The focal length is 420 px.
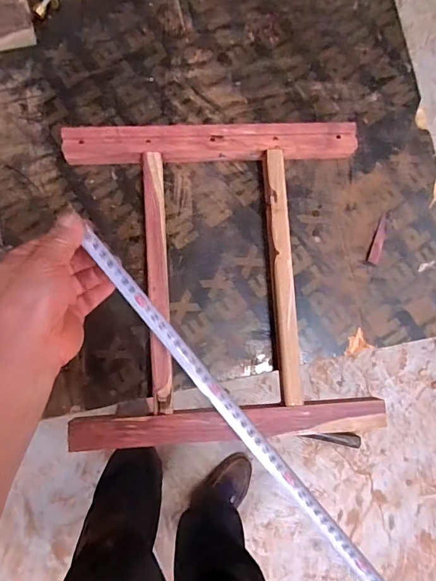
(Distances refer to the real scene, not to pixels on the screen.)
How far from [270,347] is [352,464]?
0.861 meters

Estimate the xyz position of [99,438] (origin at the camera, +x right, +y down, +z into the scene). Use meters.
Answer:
(-0.118, 0.148, 0.423)

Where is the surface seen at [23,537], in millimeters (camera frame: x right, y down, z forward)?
(-502, 636, 1092)

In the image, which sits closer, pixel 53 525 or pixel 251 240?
pixel 251 240

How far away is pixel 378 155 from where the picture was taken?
509 millimetres

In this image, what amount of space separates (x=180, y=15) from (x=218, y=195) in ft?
0.746

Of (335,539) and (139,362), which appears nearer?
(335,539)

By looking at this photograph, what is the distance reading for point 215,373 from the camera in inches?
18.56

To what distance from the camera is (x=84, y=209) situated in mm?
480

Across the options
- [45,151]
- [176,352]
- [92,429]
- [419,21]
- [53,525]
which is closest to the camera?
[176,352]

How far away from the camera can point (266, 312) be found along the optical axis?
48.0 centimetres

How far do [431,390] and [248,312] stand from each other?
953mm

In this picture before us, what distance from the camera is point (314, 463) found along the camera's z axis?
1144 mm

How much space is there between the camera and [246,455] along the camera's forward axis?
1155 millimetres

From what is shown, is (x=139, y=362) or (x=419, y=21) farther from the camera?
(x=419, y=21)

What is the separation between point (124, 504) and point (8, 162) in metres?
0.578

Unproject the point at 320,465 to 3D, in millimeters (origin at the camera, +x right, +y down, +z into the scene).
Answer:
(276, 474, 1146)

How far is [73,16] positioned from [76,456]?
3.326 feet

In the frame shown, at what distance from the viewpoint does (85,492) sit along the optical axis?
1.132 metres

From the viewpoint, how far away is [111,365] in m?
0.460

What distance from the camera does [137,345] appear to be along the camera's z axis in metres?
0.467

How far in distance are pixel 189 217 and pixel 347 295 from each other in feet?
0.667

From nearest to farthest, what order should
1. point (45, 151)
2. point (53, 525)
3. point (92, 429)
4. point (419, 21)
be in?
point (92, 429) < point (45, 151) < point (53, 525) < point (419, 21)
